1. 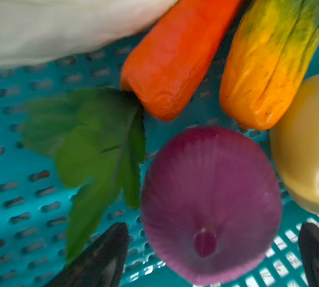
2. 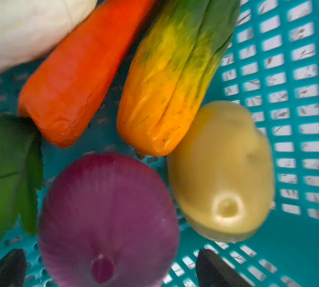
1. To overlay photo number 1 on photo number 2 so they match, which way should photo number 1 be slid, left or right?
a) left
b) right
a
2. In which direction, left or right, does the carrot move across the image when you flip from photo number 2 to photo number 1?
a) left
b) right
b
